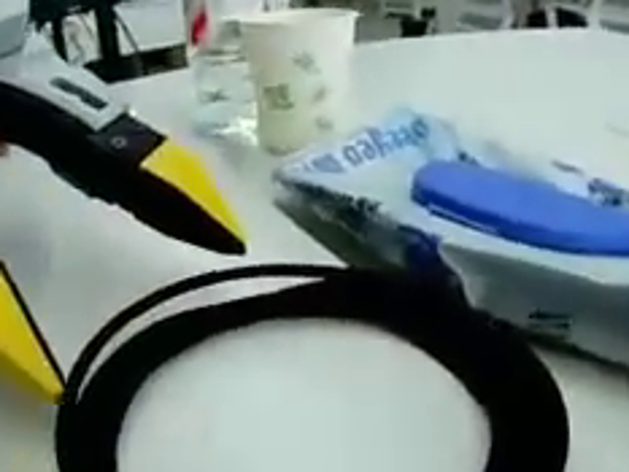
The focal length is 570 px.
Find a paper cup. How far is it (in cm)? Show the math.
Location: (298, 49)
Edges: (255, 80), (349, 80)
Span in the image = 349 − 255 = 94 px
Physical span ≈ 5.5 cm
Distance from the camera = focal length × physical span ÷ span in the image = 570 × 5.5 ÷ 94 = 33.4 cm
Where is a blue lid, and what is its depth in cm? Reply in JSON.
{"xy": [514, 206], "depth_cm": 21.7}
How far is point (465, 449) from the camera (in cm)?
13.9
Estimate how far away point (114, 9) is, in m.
0.816
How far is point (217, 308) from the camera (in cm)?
19.2
